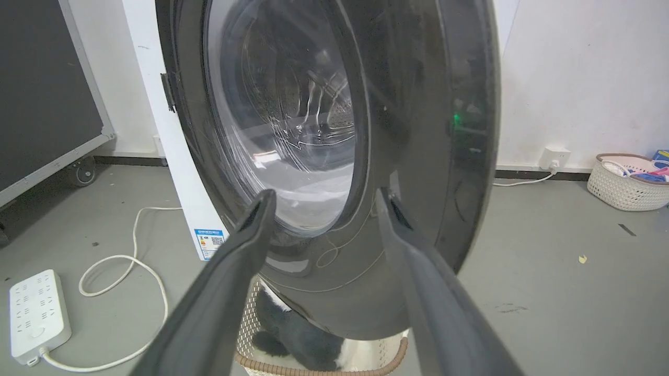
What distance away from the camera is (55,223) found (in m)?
0.824

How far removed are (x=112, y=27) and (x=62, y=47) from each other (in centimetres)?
17.8

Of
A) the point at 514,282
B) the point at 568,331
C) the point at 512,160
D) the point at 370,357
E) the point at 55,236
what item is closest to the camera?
the point at 370,357

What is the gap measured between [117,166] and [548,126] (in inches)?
74.85

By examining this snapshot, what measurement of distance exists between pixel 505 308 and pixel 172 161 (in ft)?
2.734

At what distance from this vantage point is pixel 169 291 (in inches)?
24.52

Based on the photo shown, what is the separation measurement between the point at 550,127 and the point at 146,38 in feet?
4.404

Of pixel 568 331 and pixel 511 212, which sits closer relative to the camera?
pixel 568 331

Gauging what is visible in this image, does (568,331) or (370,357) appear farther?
(568,331)

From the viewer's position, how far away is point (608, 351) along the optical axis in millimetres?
519

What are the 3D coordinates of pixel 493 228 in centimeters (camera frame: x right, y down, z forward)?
(55.0, 16.1, 86.2)

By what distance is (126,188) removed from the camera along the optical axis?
1.014 metres

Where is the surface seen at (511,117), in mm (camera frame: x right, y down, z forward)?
(714, -259, 997)

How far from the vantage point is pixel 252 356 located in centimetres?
49.2

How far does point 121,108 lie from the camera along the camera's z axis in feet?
3.426

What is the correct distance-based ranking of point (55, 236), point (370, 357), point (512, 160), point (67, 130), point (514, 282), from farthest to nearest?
point (512, 160) → point (67, 130) → point (55, 236) → point (514, 282) → point (370, 357)

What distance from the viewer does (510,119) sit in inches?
39.42

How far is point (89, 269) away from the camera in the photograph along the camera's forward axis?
2.197 ft

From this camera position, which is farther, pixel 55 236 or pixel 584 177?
pixel 584 177

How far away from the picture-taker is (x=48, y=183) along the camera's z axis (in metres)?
1.033

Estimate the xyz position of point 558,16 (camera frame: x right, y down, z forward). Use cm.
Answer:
(76.7, -56.2, 81.3)

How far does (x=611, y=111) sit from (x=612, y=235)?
519mm

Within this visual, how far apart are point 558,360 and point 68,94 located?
1655mm
